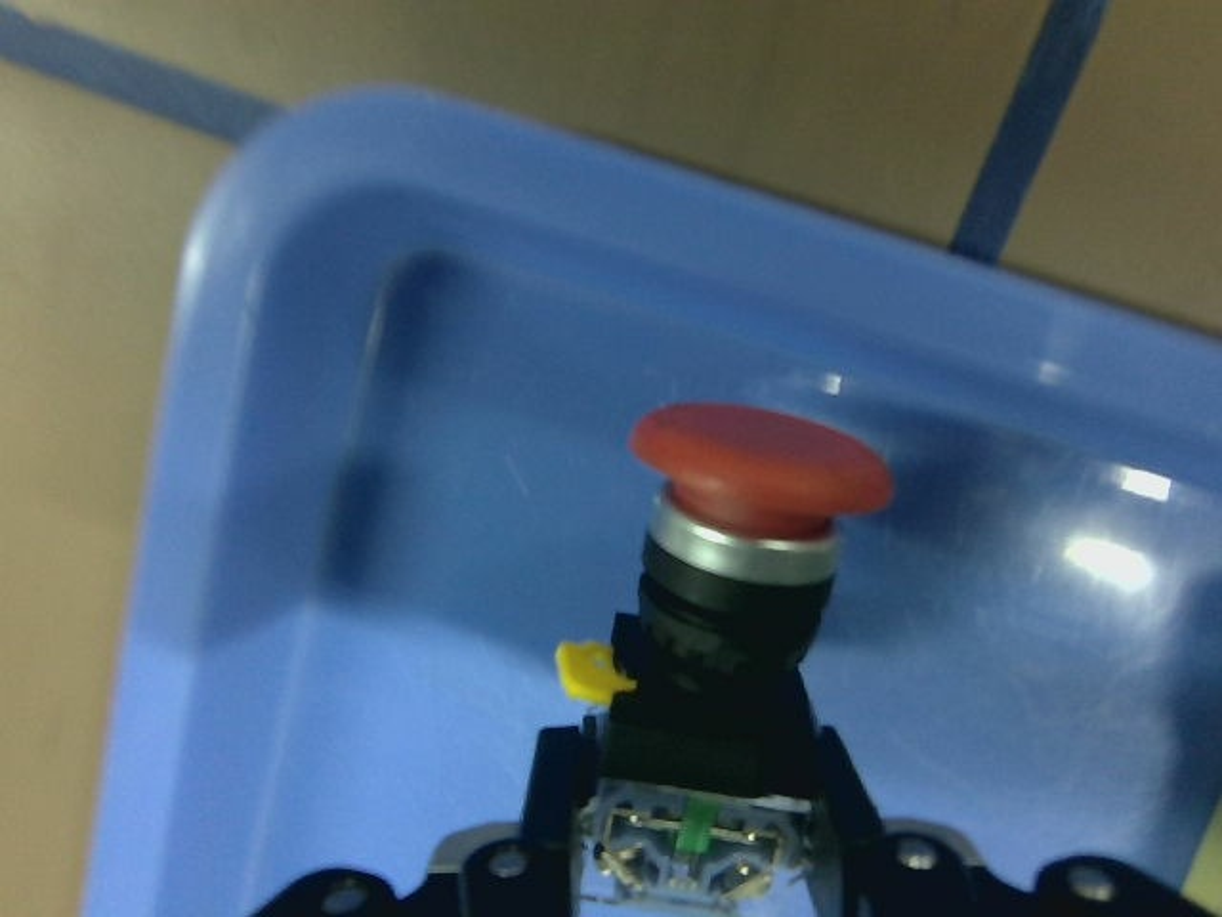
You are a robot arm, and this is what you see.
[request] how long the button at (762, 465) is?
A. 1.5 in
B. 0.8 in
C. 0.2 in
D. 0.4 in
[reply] A
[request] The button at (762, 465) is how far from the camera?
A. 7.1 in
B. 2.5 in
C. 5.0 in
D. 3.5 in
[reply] C
